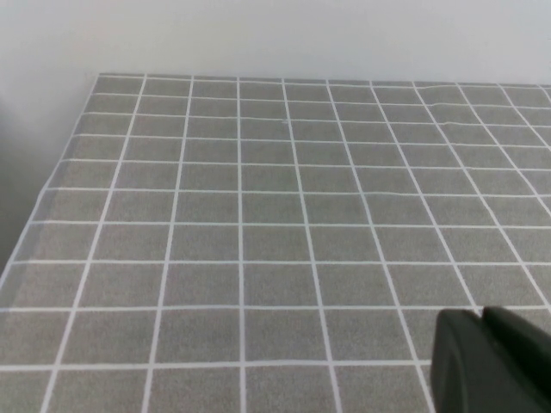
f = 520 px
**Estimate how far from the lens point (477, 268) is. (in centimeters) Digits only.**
37.2

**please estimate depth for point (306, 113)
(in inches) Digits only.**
20.4

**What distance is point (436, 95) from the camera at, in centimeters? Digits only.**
56.6

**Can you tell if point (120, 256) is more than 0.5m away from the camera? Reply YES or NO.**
NO

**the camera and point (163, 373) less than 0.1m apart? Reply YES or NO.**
NO

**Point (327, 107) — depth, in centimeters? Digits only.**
53.0

